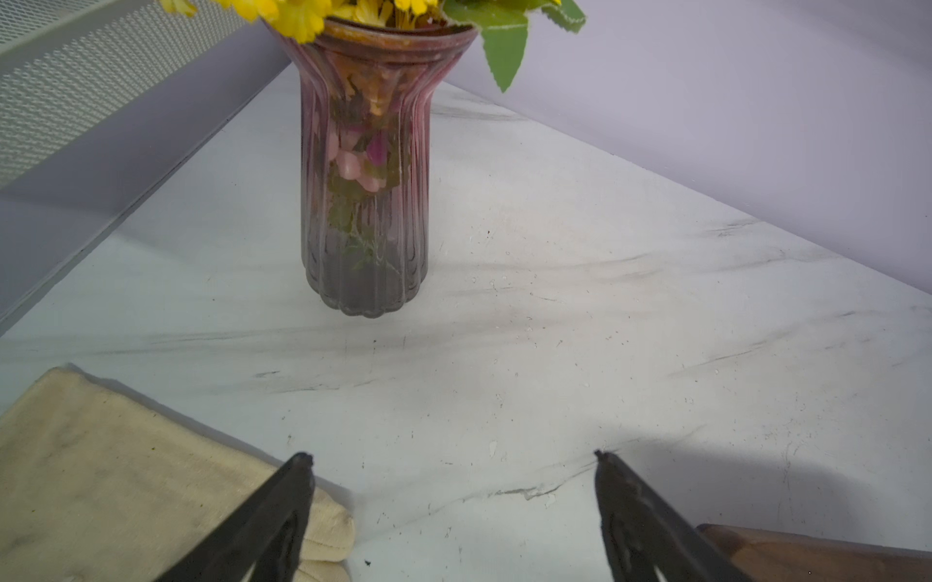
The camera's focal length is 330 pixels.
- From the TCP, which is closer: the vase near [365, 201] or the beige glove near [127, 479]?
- The vase is closer.
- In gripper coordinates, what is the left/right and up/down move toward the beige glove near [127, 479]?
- You'd move 19.8 cm left and 9.6 cm down.
